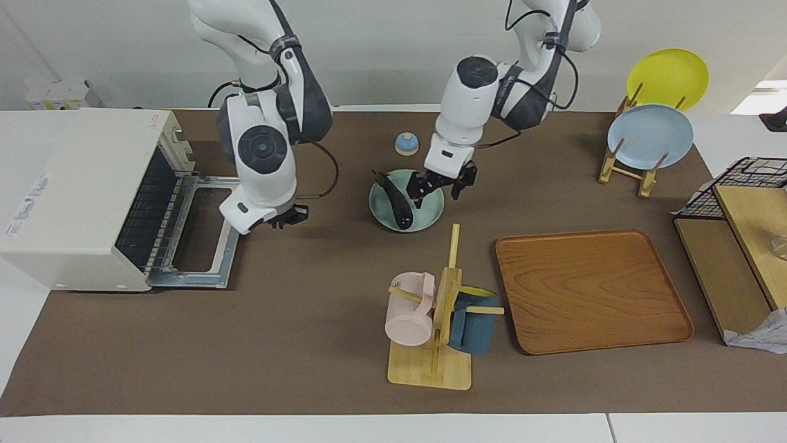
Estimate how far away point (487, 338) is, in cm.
69.3
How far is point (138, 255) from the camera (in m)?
0.932
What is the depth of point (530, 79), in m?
0.750
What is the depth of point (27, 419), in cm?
76.7
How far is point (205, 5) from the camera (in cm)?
67.4
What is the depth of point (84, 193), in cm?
80.8
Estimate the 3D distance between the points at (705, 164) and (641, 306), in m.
0.510
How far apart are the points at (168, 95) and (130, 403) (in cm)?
152.7
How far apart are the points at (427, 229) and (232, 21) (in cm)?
59.4
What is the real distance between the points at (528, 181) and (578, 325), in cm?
38.1
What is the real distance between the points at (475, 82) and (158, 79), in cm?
169.6
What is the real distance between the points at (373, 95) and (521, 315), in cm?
138.5
